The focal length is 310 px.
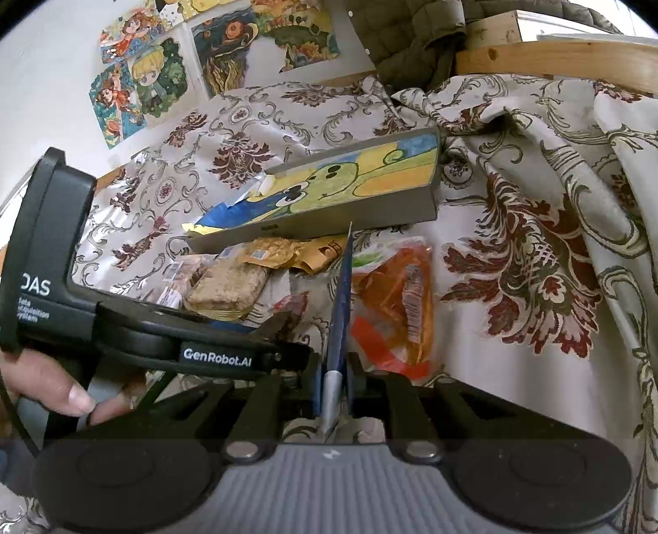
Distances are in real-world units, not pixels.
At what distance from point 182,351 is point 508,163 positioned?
321 mm

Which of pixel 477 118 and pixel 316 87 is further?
pixel 316 87

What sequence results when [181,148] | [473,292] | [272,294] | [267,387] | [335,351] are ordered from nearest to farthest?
1. [267,387]
2. [335,351]
3. [473,292]
4. [272,294]
5. [181,148]

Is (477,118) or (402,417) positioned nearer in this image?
(402,417)

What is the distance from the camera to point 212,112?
77.6 cm

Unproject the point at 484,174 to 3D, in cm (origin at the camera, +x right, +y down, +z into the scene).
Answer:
(15.4, -9.4, 26.7)

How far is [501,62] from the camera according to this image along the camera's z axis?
15.21 inches

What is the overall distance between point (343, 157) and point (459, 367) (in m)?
0.450

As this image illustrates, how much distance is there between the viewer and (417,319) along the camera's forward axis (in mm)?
193

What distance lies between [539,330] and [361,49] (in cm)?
119.9

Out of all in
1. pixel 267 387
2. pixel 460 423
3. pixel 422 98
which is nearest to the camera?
pixel 460 423

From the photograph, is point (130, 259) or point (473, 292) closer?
point (473, 292)

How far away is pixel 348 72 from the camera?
1011mm

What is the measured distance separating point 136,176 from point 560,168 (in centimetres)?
97.1

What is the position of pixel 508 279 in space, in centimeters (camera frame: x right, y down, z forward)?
(12.8, 0.7, 19.2)

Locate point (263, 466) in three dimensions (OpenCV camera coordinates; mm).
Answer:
(-12, 37, 48)

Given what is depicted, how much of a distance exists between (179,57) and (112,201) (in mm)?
706

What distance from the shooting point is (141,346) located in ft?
0.334

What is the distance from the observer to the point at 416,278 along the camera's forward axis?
0.212 meters

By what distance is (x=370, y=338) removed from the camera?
7.81 inches

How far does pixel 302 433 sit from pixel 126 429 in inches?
4.38

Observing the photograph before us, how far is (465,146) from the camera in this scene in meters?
0.326

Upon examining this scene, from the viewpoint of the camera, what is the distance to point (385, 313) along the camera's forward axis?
20.8 cm
